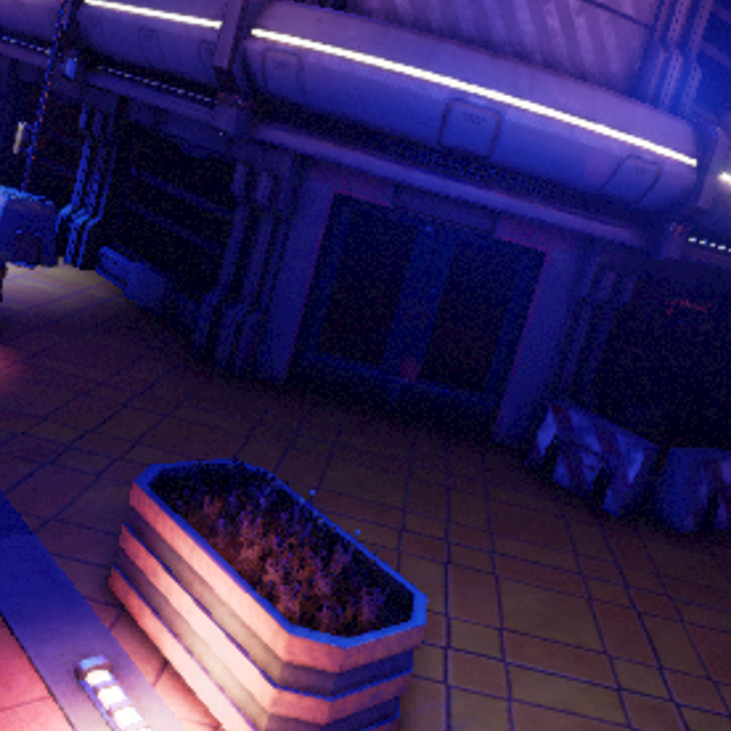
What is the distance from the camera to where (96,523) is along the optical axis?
7.05 meters

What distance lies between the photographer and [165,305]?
13178 millimetres

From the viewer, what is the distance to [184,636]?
544 cm

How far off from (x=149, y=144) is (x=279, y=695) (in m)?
11.4

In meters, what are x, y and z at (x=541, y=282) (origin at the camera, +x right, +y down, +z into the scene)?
(2.33, -1.11, 10.76)

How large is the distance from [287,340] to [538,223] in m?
3.60

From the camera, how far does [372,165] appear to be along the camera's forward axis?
958 cm

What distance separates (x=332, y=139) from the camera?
387 inches

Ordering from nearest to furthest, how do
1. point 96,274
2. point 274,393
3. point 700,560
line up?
point 700,560 → point 274,393 → point 96,274

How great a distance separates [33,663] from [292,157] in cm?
683

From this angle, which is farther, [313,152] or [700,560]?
[313,152]

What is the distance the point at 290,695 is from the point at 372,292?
700cm

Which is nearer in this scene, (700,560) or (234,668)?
(234,668)

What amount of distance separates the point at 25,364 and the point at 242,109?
3779 mm

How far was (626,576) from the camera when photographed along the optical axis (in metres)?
8.27

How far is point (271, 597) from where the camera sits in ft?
16.8

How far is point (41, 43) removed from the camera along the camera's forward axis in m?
15.7

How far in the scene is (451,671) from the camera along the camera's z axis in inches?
242

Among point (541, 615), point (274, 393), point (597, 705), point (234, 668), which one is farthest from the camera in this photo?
point (274, 393)

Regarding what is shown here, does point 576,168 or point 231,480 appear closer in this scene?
point 231,480

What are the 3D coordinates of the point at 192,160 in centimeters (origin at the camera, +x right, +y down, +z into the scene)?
(-259, -322, 1333)

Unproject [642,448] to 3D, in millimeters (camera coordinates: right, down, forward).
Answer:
(3249, 949, 9623)

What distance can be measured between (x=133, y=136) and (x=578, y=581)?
10528mm
